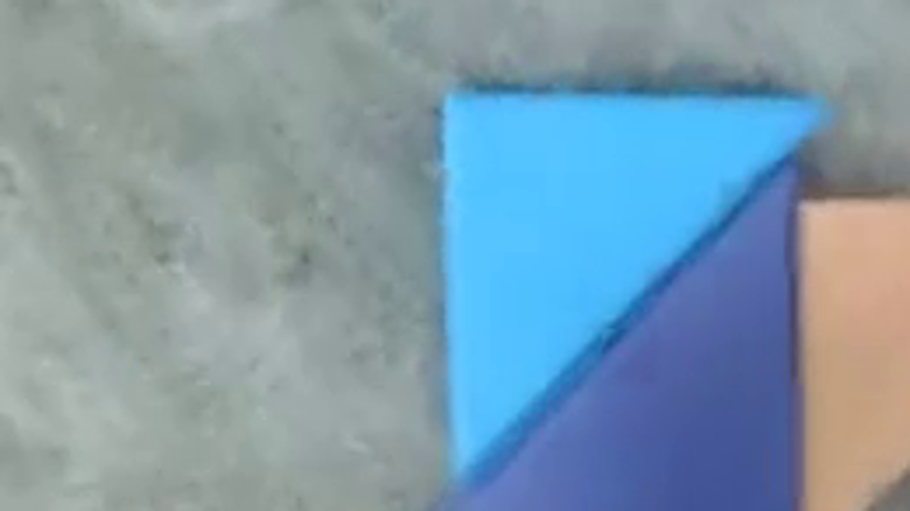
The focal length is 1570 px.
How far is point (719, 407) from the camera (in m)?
0.146
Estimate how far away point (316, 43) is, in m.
0.143
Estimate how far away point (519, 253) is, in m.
0.141
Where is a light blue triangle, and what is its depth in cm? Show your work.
Pixel: (575, 197)
Endpoints: (444, 104), (643, 296)
Span in the image = √((643 − 444)² + (296 − 104)²) = 277 px
Actual span ≈ 2.4 cm
Depth = focal length × actual span ÷ span in the image = 1570 × 2.4 ÷ 277 = 13.6 cm
